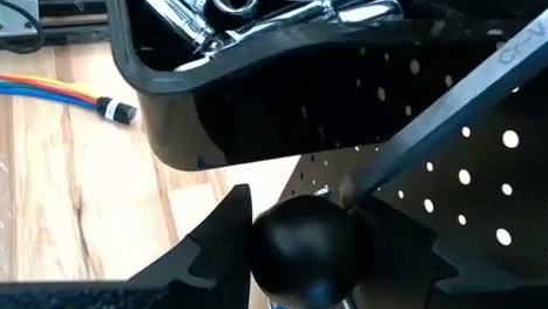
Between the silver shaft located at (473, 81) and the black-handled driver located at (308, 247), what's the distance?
Around 4.9 centimetres.
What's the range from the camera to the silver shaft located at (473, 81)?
Maybe 7.7 centimetres.
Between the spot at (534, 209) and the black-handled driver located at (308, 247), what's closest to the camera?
The black-handled driver located at (308, 247).
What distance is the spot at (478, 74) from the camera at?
7.6 centimetres from the camera.
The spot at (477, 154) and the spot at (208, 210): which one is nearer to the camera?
The spot at (477, 154) is closer to the camera.
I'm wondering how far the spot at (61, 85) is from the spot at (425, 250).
Somewhere around 43.4 centimetres.
